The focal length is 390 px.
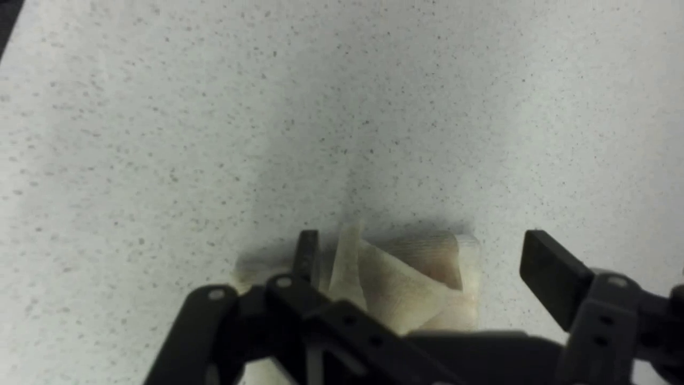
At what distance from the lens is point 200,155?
0.620 ft

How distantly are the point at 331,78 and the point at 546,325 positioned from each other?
26.6cm

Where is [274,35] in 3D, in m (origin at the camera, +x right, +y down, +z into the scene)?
(-0.035, -0.081, 0.201)

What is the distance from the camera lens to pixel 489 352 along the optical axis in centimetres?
9.0

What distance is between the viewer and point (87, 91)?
0.167 m

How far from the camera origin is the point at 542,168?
30.5 cm

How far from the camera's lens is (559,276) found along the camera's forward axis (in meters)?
0.133

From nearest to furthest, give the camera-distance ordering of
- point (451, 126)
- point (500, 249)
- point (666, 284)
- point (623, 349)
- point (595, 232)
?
1. point (623, 349)
2. point (451, 126)
3. point (500, 249)
4. point (595, 232)
5. point (666, 284)

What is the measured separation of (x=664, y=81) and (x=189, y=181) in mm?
446

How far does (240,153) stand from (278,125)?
0.025 m

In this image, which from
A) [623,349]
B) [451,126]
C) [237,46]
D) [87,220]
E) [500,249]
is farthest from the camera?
[500,249]

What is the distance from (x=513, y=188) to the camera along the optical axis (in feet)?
0.955

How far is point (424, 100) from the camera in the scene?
24.7cm

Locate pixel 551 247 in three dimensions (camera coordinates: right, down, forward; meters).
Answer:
(0.075, 0.020, 0.141)

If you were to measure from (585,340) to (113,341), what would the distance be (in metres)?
0.185

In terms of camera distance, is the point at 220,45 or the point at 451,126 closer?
the point at 220,45

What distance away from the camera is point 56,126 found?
16.3 cm

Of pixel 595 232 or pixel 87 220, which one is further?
pixel 595 232

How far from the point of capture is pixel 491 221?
0.928 feet

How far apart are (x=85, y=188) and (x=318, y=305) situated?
0.417 ft

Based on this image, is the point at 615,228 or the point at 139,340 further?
the point at 615,228

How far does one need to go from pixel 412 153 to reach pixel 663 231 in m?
0.331

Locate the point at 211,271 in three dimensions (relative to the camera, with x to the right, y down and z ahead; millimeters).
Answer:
(-65, 39, 195)
